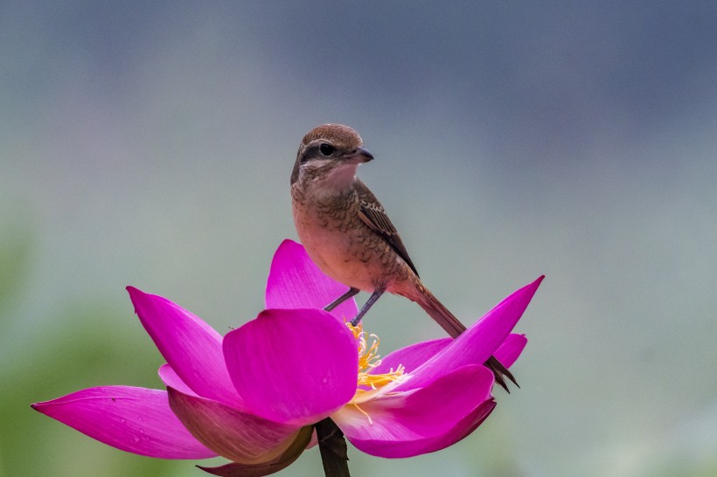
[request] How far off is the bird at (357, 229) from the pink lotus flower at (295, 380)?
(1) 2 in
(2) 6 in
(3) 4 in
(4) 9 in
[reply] 4
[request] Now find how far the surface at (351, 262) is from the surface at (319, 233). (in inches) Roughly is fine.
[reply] 1 in.
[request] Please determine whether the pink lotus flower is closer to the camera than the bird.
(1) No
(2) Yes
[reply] 2
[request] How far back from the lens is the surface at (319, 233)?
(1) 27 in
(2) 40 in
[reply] 1
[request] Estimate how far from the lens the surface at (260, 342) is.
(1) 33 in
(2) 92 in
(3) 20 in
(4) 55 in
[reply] 3
